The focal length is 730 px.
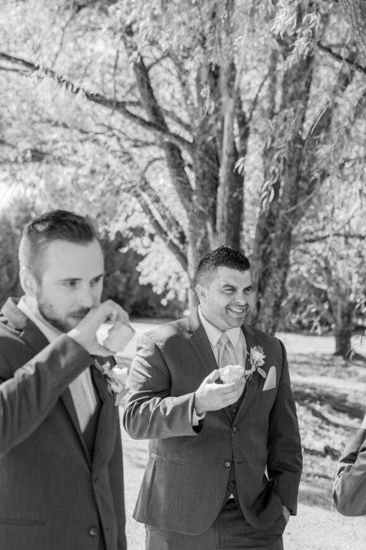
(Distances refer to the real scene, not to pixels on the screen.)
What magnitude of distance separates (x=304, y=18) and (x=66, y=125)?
5.84 meters

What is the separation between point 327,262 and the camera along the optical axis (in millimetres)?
15083

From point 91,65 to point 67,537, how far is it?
9480 millimetres

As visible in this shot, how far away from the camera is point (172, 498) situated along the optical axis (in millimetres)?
3187

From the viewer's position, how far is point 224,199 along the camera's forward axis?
906 cm

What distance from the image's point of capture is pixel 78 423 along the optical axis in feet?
7.30

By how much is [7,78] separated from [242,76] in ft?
14.5

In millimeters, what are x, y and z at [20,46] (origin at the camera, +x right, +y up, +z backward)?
(-2383, 3348, -10750)

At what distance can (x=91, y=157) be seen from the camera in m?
10.6

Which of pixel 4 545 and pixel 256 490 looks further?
pixel 256 490

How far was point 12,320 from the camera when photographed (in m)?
2.28

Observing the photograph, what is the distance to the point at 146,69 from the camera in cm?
946

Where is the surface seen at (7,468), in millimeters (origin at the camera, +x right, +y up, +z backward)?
(-518, -570, -2159)

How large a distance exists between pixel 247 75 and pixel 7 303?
29.0 ft

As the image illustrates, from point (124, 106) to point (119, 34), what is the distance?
1.38 meters

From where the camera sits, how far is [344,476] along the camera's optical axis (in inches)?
108

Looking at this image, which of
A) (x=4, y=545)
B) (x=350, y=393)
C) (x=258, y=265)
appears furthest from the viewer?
(x=350, y=393)

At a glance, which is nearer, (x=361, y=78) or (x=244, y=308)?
(x=244, y=308)

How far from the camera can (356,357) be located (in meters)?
19.4

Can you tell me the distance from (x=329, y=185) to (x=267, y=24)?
1752 millimetres

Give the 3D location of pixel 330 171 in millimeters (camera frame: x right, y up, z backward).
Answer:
(1367, 956, -6748)

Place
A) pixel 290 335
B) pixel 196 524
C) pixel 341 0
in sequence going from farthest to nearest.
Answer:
1. pixel 290 335
2. pixel 341 0
3. pixel 196 524

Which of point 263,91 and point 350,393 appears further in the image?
point 350,393
